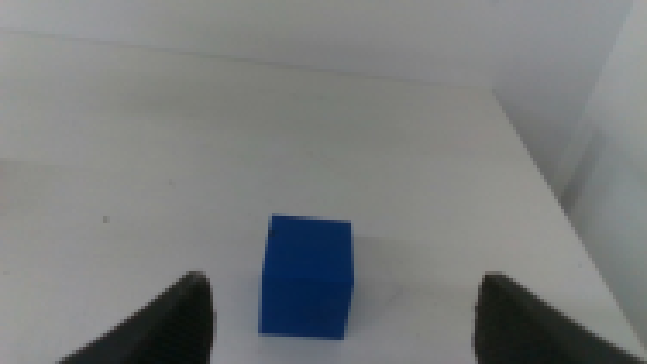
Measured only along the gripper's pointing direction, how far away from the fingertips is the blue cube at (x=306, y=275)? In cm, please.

Close to 10.8 centimeters.

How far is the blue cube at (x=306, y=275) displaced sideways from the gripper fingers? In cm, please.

I'd say 1.4 centimeters left.

